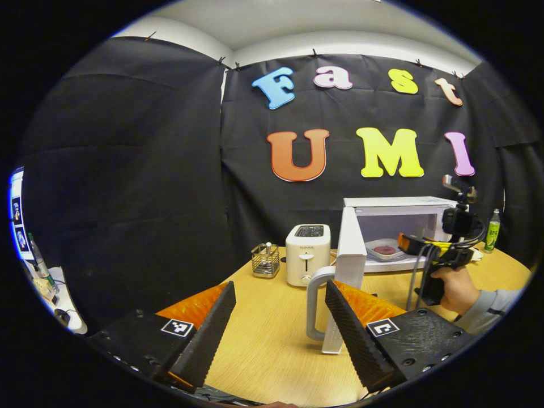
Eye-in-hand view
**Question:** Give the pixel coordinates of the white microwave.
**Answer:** <407, 212>

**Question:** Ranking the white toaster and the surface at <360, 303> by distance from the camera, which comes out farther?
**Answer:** white toaster

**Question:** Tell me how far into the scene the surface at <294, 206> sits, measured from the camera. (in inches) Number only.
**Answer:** 35.4

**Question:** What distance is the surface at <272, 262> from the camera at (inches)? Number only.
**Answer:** 21.0

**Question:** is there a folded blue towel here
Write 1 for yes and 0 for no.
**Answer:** 0

